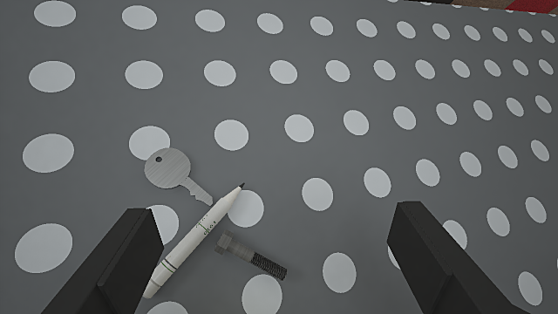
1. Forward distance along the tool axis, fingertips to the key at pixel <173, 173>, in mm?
72
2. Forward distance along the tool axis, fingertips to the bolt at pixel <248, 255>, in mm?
36
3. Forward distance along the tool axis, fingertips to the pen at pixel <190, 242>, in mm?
37
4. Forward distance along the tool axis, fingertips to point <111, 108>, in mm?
101
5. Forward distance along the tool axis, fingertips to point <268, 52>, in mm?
176
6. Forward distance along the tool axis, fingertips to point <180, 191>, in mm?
67
